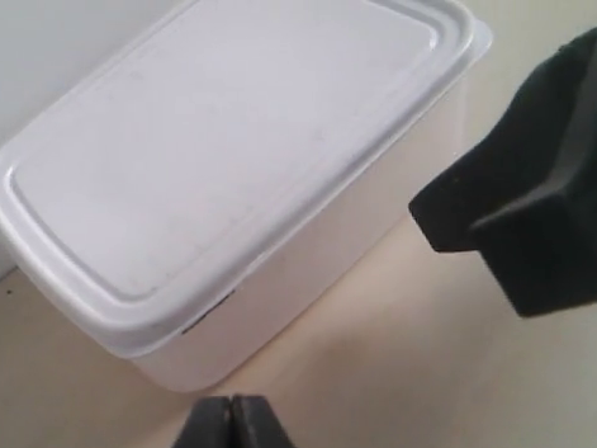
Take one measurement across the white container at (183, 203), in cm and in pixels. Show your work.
Real size ≈ 13.6 cm
Edges: (151, 29), (353, 262)
Size in the image = √((353 - 151)² + (262 - 29)²) = 308 px
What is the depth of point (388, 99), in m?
0.220
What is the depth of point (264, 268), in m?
0.206
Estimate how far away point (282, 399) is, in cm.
23.7
